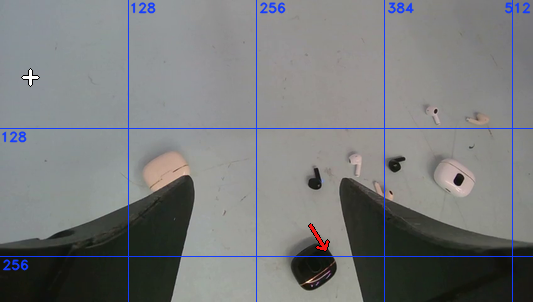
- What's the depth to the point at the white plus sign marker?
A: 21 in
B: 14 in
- B
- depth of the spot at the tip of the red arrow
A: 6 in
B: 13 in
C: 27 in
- B
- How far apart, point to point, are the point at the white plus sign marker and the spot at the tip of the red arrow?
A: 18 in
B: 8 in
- A
